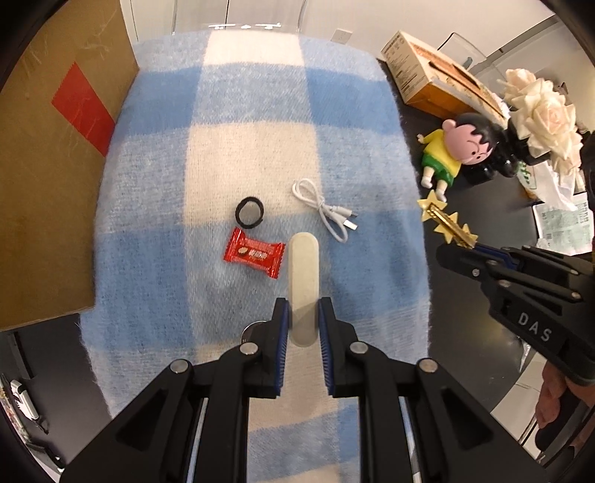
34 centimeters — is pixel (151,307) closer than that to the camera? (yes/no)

yes

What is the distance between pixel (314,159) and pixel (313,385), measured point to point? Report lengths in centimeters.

22.3 centimeters

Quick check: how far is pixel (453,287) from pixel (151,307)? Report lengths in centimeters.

35.1 centimeters

